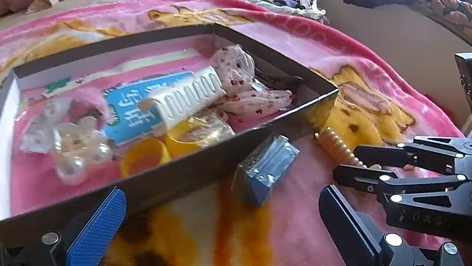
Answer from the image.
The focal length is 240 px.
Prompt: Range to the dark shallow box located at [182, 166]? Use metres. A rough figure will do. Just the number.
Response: 0.13

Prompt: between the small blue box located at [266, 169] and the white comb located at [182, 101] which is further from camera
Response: white comb

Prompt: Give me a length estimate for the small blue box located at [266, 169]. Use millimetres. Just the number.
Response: 52

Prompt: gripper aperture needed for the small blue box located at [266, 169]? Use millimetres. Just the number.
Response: 24

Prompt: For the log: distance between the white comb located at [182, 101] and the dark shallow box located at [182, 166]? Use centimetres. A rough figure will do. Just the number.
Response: 5

